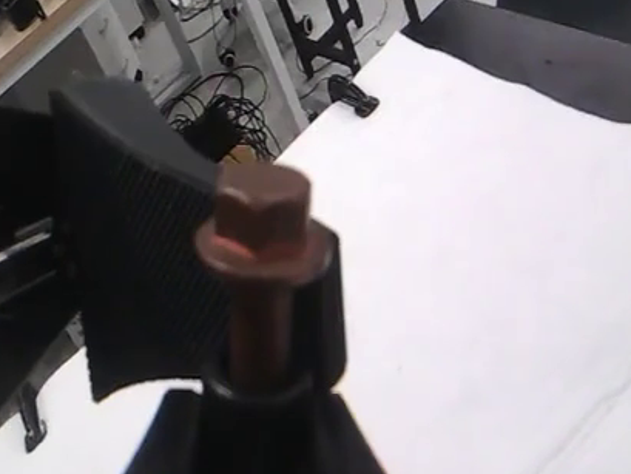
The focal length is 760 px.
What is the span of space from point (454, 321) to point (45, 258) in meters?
0.323

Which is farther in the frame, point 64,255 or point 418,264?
point 418,264

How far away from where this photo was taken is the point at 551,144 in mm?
515

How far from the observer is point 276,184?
0.300 feet

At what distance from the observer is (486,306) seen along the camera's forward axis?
452 mm

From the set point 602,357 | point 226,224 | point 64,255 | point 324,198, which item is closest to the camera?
point 226,224

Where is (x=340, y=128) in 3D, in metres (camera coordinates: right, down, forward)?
(0.021, -0.090, 0.639)

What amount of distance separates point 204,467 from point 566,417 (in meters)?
0.317

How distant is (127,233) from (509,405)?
298 mm

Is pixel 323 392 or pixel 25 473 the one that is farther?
pixel 25 473

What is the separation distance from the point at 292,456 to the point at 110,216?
0.238 ft

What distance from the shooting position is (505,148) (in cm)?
53.3

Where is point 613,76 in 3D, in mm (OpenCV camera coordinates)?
(201, -109, 532)

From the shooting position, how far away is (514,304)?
0.444m

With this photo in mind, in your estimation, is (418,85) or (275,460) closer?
(275,460)

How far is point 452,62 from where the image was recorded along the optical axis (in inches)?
24.68

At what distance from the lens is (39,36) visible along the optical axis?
1128 mm

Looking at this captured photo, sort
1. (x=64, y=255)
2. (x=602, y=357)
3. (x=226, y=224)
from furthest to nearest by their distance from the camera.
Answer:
(x=602, y=357), (x=64, y=255), (x=226, y=224)

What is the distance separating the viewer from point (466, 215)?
50.8 cm

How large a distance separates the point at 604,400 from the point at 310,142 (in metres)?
0.339

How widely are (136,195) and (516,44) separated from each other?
51.7 centimetres

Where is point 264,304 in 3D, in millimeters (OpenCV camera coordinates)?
(-6, 8, 94)

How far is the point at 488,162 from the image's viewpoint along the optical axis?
0.531 metres
